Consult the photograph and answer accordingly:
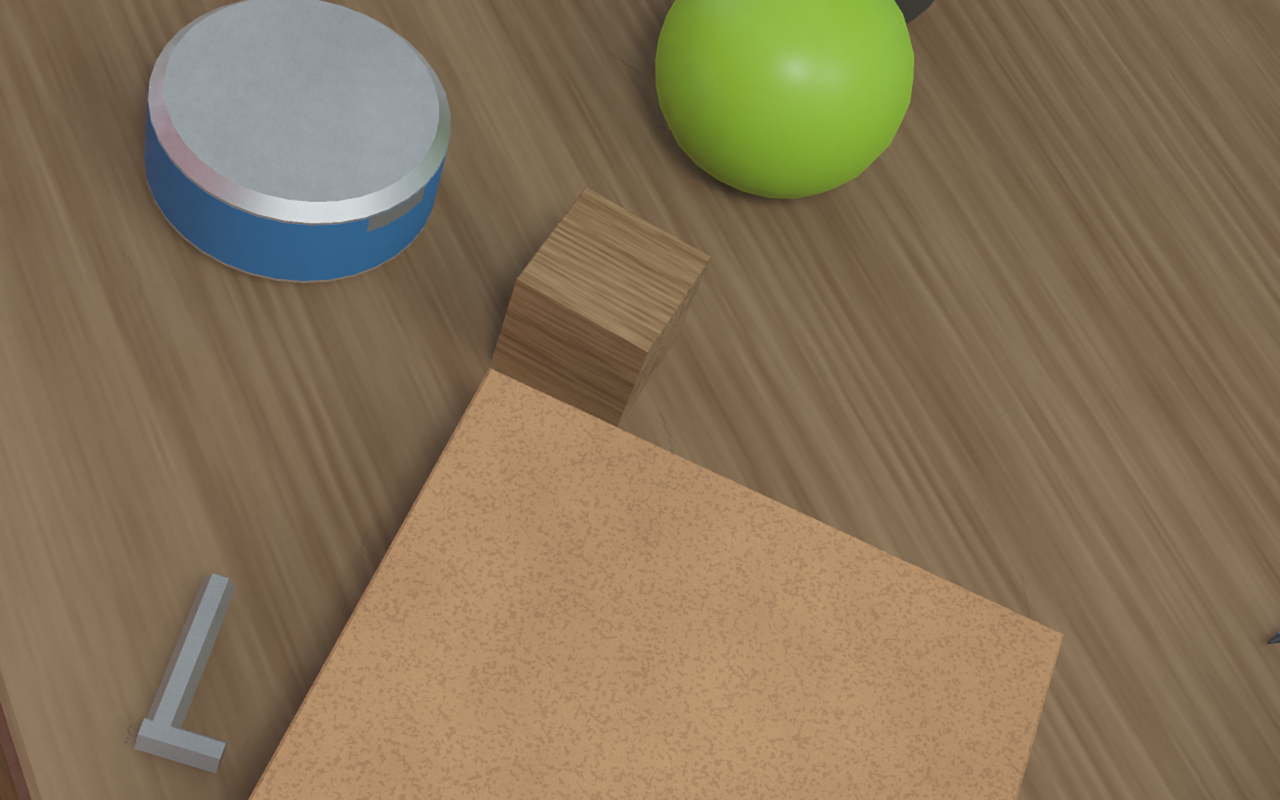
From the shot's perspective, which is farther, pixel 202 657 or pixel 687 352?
pixel 687 352

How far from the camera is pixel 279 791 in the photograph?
0.444 m

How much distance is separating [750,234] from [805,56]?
68 millimetres

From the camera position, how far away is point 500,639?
47.9cm

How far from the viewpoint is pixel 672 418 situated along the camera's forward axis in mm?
578

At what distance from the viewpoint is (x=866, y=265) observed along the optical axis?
2.064ft

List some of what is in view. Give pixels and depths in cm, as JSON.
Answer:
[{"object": "hex key", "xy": [185, 682], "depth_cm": 48.9}]

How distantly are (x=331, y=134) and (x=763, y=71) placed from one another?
0.409 feet

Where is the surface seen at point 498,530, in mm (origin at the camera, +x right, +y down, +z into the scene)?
(-35, 32, 496)

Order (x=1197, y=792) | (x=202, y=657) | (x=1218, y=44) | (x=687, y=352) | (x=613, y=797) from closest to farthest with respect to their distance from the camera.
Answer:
(x=613, y=797)
(x=202, y=657)
(x=1197, y=792)
(x=687, y=352)
(x=1218, y=44)

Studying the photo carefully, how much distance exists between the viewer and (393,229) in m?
0.567

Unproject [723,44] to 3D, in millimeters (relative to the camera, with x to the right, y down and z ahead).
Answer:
(24, -103, 583)

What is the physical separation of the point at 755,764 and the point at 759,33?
218 millimetres

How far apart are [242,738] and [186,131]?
16.9 cm

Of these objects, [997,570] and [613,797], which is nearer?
[613,797]

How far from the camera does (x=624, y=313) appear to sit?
0.543 metres

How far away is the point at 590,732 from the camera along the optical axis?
1.544 ft

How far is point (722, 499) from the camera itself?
1.695 ft
